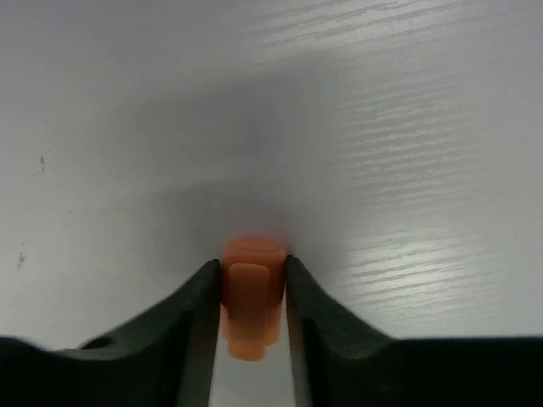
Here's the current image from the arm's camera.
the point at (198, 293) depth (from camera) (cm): 11
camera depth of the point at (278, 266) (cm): 14
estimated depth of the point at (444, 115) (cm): 13
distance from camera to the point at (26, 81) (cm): 13
